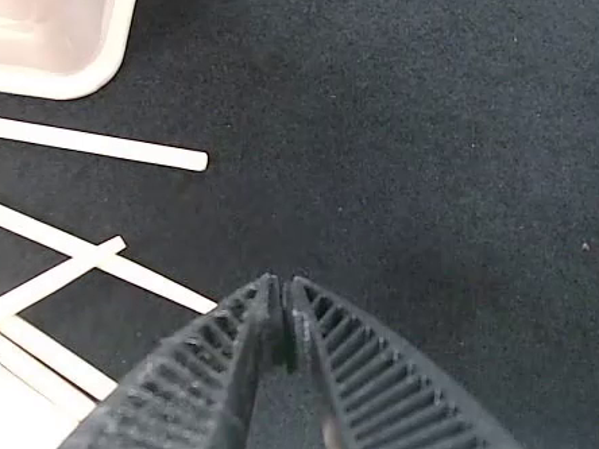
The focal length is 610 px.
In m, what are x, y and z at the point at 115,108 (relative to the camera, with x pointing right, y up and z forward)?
(-0.060, 0.038, 0.202)

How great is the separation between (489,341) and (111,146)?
13.1 centimetres

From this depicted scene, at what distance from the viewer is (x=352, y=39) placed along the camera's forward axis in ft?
0.69

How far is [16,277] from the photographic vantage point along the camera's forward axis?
0.608 feet

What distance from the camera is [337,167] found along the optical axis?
0.639ft

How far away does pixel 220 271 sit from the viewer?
0.18 metres

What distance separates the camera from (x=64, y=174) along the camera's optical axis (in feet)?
0.64

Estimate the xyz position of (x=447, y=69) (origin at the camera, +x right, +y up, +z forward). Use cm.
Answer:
(5.0, 5.3, 20.5)

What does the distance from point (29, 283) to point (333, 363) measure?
0.12 m

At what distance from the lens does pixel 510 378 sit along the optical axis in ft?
0.57

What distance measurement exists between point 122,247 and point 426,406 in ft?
0.39

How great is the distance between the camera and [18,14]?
0.17 metres

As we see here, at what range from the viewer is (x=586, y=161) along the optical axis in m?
0.19

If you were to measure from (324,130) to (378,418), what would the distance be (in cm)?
12.2

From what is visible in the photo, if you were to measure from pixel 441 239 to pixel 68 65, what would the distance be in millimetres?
127

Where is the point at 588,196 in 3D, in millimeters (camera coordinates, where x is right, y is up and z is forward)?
(92, 9, 191)

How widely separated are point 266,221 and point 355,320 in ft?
0.26

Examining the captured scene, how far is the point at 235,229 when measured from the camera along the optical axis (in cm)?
18.9
